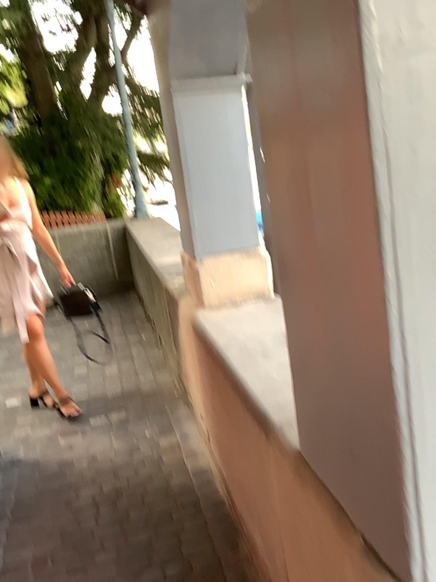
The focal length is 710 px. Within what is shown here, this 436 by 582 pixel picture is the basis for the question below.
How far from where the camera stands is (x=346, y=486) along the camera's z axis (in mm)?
1299

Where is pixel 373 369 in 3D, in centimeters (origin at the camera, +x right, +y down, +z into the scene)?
(24, 12, 107)

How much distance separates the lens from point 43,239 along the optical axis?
14.0 feet

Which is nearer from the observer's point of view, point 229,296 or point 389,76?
point 389,76

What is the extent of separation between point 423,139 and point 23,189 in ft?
11.4

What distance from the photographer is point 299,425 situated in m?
1.53

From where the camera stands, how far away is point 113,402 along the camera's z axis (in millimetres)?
4211

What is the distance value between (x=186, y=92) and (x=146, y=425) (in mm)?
1753

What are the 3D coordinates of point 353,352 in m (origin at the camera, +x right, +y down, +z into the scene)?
(0.22, 0.10, 1.14)

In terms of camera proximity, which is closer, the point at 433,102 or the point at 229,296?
the point at 433,102

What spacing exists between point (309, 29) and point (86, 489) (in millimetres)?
2521

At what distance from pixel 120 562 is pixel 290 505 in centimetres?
110

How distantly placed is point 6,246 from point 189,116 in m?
1.47

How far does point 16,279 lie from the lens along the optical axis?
394cm

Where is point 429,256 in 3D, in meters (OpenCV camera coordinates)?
(0.29, -0.05, 0.98)

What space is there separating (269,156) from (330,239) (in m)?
0.32

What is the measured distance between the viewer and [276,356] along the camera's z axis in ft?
7.25

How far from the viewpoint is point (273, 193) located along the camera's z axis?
1.43 metres

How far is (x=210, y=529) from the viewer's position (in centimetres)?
267

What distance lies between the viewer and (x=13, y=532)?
285 cm
